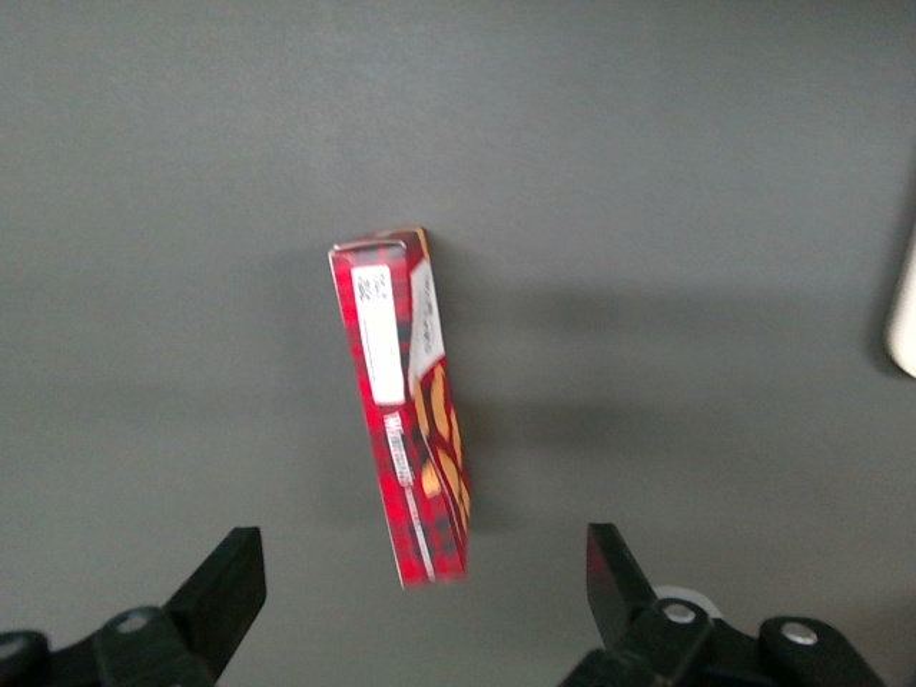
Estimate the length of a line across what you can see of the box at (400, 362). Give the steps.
Actual size ≈ 21.2 cm
Edge pixels: (375, 235), (443, 579)
Size in pixels = √((443 − 375)² + (579 − 235)²) = 351 px
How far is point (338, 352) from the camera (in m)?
0.41
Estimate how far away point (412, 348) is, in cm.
30.8
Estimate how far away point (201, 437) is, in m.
0.43
